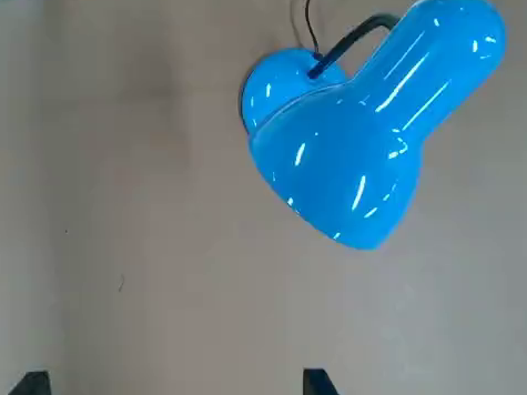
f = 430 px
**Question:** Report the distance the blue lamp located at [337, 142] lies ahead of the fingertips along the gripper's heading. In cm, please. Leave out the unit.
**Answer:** 7.9

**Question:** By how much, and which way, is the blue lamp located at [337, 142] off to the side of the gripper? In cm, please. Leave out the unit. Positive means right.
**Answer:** 7.8

